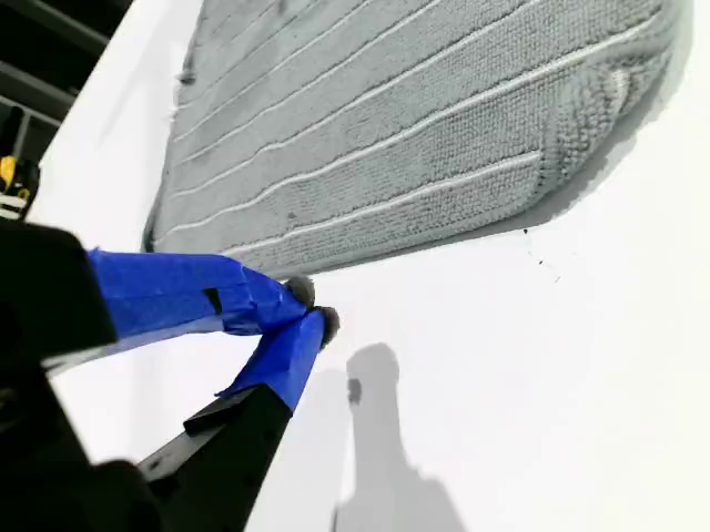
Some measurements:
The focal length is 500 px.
Operator: What depth does the camera see the towel at <411, 123> at? No need to be exact.
Robot: 16cm
Operator: What distance is the spot at <427, 356> from the camera at? No need to be exact.
Robot: 14cm
Operator: Which of these is closer to the viewer: the spot at <444, 461> or the spot at <435, 126>?
Robot: the spot at <444, 461>
Operator: What's the depth to the spot at <180, 390>? No need to be exact.
Robot: 23cm
Operator: How far apart are the spot at <435, 126> and the towel at <411, 123> in real space, point to point? No need to be exact.
Robot: 1cm
Operator: Which one's further back, the spot at <498, 302> or the spot at <121, 228>?
Robot: the spot at <121, 228>
